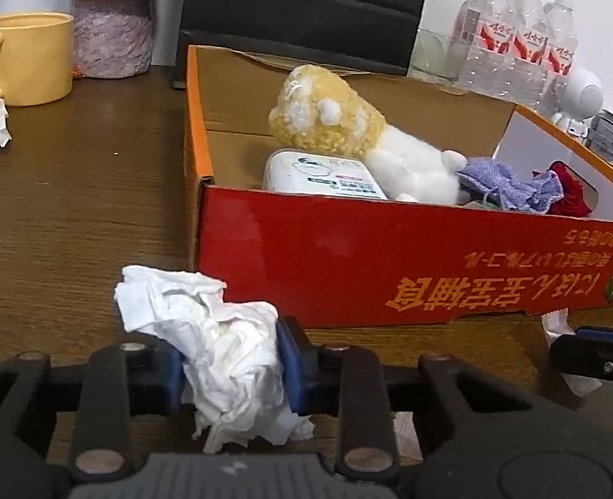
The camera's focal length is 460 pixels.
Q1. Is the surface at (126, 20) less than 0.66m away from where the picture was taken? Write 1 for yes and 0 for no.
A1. 1

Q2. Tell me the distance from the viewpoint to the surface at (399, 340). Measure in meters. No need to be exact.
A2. It's 0.21m away.

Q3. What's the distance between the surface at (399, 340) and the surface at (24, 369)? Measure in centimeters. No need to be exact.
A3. 17cm or so.

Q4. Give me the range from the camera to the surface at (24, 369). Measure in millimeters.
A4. 81mm from the camera.

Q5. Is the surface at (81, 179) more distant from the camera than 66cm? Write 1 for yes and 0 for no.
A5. 0

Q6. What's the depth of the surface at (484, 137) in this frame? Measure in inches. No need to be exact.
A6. Depth: 17in.

